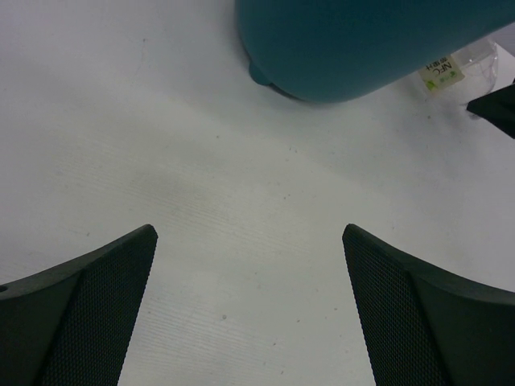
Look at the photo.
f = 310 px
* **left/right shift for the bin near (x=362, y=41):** Right: 83 mm.
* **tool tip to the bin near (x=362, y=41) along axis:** 158 mm.
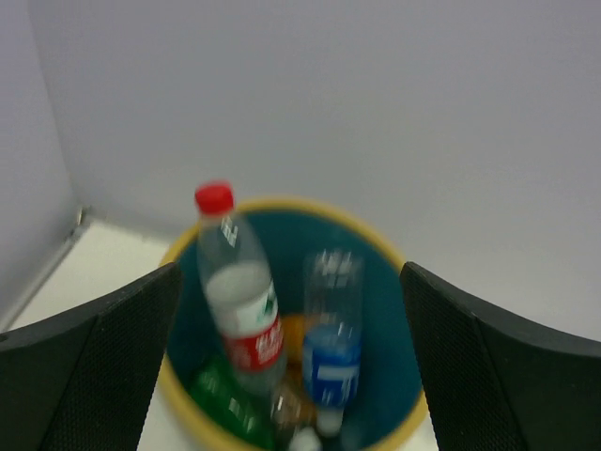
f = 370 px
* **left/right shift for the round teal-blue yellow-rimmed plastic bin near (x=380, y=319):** Right: 88 mm.
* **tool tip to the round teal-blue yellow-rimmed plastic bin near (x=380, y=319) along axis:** 105 mm.
